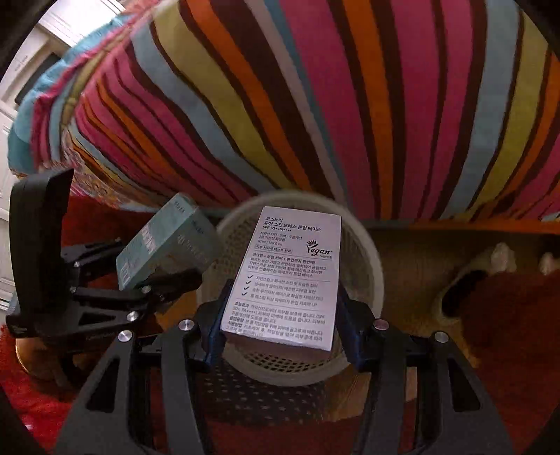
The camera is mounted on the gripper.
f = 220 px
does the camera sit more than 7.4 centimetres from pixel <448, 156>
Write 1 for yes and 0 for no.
1

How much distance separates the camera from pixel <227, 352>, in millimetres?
246 millimetres

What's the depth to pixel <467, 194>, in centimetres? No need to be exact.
18 centimetres

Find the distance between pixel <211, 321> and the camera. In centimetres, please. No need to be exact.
8 centimetres

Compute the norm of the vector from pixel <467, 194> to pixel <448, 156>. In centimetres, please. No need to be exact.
8 centimetres

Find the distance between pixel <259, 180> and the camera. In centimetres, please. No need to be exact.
26 centimetres

